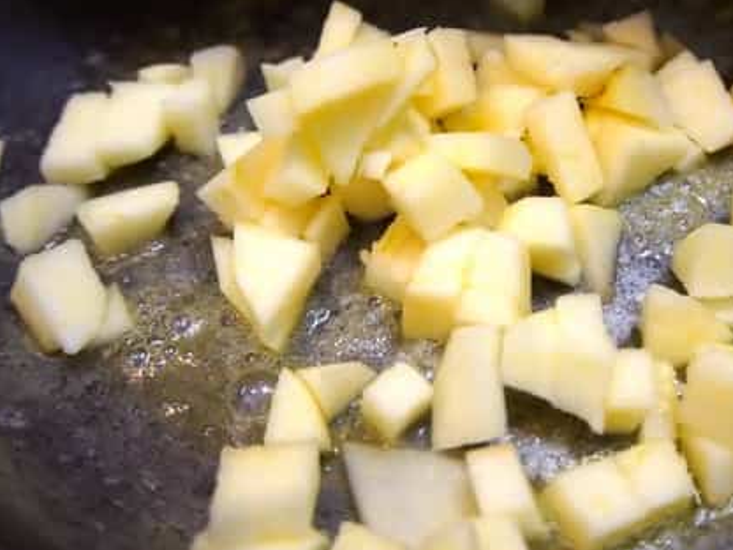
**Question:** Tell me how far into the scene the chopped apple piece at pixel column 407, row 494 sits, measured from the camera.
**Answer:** Approx. 12.2 inches

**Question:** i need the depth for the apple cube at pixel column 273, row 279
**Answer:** Approx. 13.0 inches

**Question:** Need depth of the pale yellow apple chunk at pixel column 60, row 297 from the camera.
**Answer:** Approx. 13.1 inches

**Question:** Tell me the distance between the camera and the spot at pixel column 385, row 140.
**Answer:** Approx. 13.3 inches

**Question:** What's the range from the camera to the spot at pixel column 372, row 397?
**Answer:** Approx. 12.4 inches

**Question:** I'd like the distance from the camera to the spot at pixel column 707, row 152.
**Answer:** Approx. 14.2 inches

